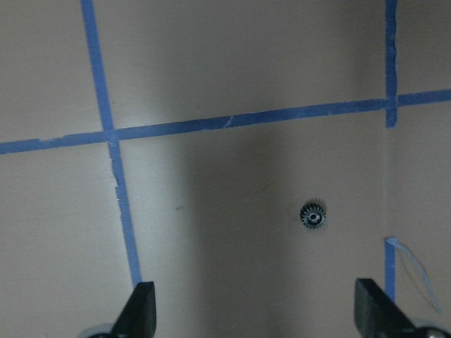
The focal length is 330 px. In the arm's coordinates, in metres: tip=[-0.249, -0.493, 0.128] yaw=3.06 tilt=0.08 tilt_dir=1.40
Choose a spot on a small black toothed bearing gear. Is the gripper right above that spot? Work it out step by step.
Small black toothed bearing gear: pixel (312, 215)
Spot straight below the gripper: (242, 203)
Gap right in the picture ≈ 0.064 m
Gap up in the picture ≈ -0.012 m
Picture right, in the arm's axes = (cos(yaw), sin(yaw)) = (cos(3.06), sin(3.06)) = (-0.997, 0.082)
Picture up, in the arm's axes = (-sin(yaw), cos(yaw)) = (-0.082, -0.997)
Move = gap right × picture right + gap up × picture up = 0.064 × (-0.997, 0.082) + (-0.012) × (-0.082, -0.997) = (-0.063, 0.017) m
New position = tip + move = (-0.249, -0.493) + (-0.063, 0.017) = (-0.312, -0.476) m
Length of the move = √((-0.063)² + 0.017²) = 0.065 m
Lined up (within 0.02 m)? 0.065 ≥ 0.02, so no
